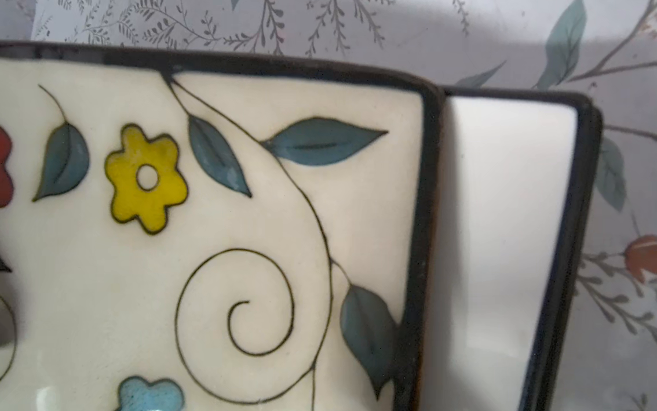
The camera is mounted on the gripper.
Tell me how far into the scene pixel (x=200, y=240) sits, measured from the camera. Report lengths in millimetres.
136 millimetres
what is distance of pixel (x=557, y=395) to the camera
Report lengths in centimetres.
10.5 centimetres
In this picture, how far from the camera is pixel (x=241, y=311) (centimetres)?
12.8 centimetres
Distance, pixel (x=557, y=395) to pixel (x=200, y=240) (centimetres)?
12.1 centimetres
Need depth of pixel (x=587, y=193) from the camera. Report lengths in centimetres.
8.5 centimetres
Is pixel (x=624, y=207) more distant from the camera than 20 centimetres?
no
